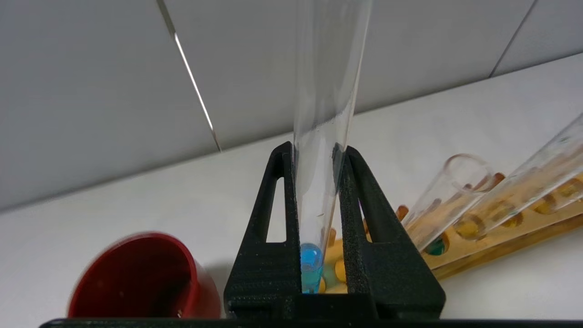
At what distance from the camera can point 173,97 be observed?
30.0 cm

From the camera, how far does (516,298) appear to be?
0.25 meters

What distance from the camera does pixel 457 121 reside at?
1.232 ft

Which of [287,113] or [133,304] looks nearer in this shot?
[133,304]

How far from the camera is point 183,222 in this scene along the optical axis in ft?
1.04

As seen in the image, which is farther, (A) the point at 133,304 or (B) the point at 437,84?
(B) the point at 437,84

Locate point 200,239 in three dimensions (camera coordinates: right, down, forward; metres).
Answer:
(-0.092, 0.081, 0.304)

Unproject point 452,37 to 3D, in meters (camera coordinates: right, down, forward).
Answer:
(0.194, -0.148, 0.345)

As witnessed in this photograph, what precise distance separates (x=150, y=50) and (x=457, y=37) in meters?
0.34

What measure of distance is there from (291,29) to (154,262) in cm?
24.1

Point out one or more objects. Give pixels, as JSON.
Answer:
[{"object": "tube", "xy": [321, 114]}]

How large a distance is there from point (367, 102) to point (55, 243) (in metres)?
0.40

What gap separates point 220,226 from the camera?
312mm

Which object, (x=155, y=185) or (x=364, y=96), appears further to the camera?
(x=364, y=96)

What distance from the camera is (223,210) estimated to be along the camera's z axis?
322 mm

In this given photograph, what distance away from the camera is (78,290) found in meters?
0.19

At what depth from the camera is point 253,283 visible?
0.235ft

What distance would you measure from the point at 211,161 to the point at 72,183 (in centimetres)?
16.6
